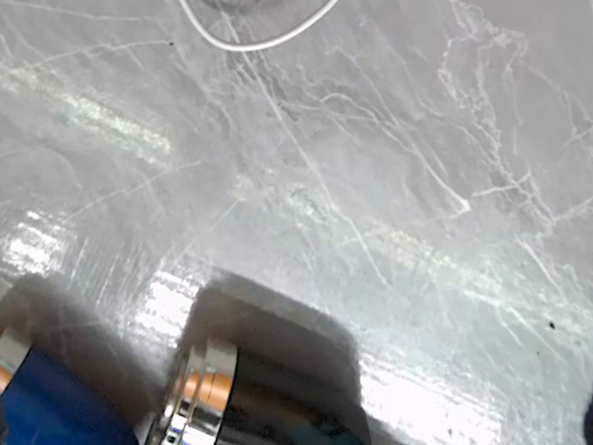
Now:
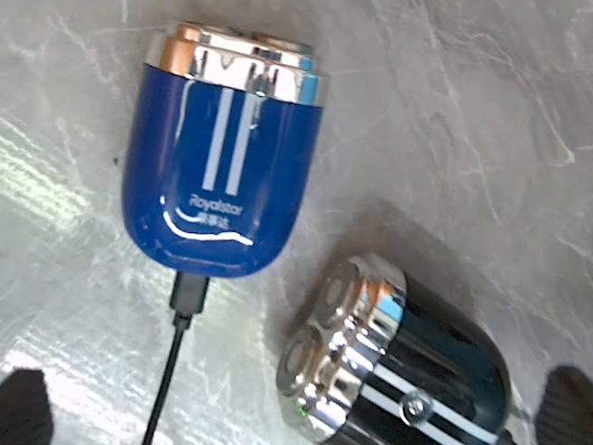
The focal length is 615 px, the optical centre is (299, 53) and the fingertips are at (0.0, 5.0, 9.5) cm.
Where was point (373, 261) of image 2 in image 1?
[206, 353]
